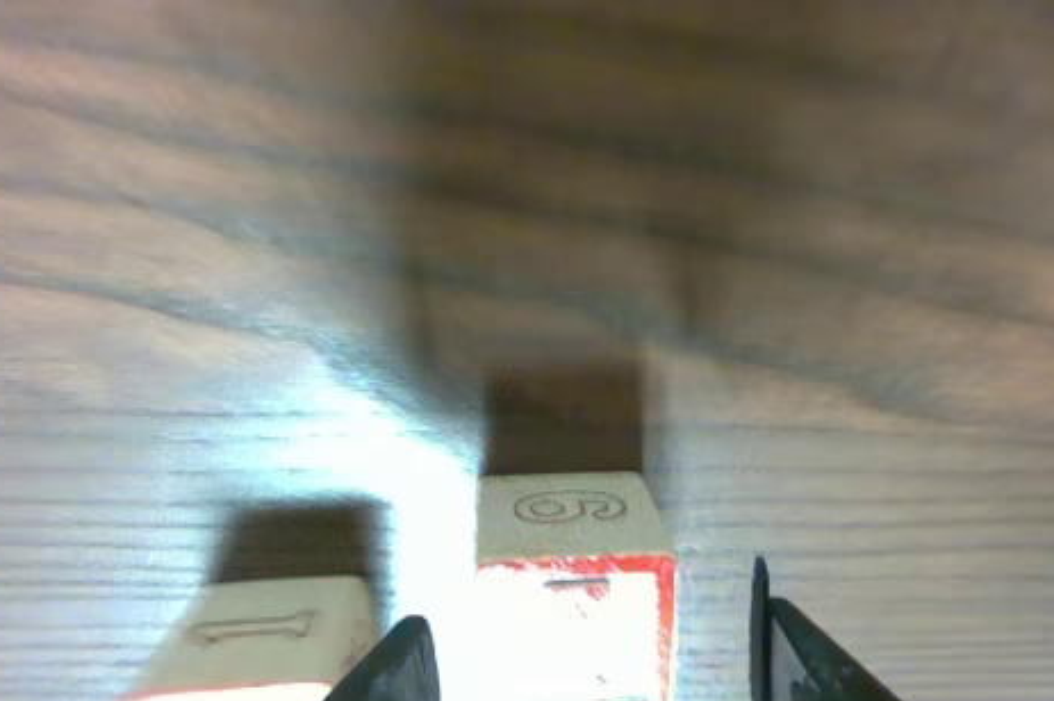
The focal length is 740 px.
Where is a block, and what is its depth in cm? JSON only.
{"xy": [574, 595], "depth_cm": 10.3}
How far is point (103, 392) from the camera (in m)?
0.120
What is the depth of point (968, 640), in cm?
15.1
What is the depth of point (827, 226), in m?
0.124
